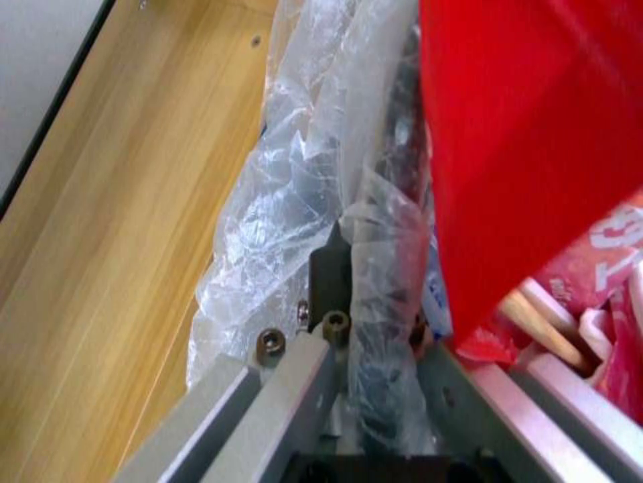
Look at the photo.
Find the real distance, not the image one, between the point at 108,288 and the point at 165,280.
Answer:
8.1cm
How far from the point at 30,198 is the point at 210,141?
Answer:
30.3cm
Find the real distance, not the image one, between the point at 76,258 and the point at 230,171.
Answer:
22.3cm
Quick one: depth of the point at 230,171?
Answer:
37.8cm
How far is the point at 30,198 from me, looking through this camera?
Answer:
47.2cm
